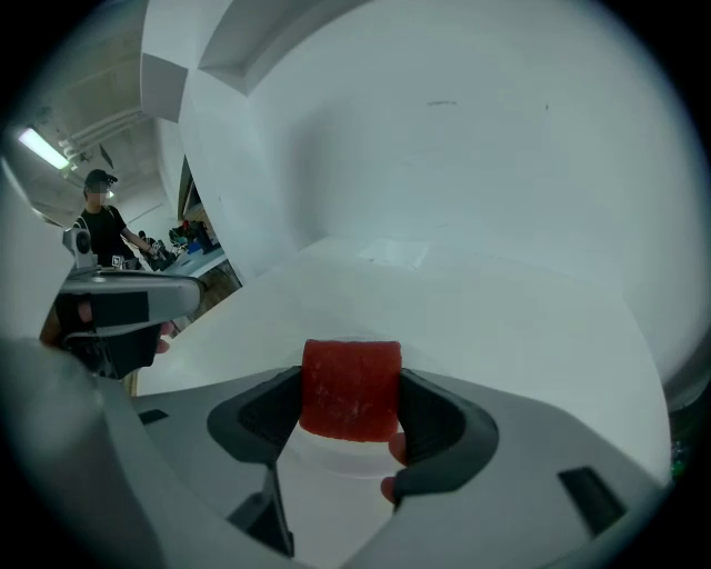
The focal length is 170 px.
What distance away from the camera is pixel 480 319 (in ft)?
0.599

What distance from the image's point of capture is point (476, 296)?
212 mm

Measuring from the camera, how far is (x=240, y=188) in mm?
463

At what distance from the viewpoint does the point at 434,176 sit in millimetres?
259

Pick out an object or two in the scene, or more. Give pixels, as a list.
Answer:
- person [103, 231]

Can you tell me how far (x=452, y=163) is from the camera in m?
0.229

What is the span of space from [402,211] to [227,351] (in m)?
0.415

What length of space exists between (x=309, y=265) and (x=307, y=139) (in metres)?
0.334

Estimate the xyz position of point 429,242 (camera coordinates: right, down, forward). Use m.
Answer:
(0.158, -0.089, 0.339)

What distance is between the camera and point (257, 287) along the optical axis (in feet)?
1.121

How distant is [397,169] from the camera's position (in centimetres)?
28.9

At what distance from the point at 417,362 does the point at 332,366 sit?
0.113 m

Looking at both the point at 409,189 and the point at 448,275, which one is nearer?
the point at 448,275

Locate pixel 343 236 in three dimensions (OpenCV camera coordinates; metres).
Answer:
(-0.035, -0.139, 0.473)

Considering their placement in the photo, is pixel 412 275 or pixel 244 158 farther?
pixel 244 158

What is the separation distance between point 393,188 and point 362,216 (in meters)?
0.108

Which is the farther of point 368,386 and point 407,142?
point 407,142

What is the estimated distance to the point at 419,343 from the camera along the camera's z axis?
0.591ft
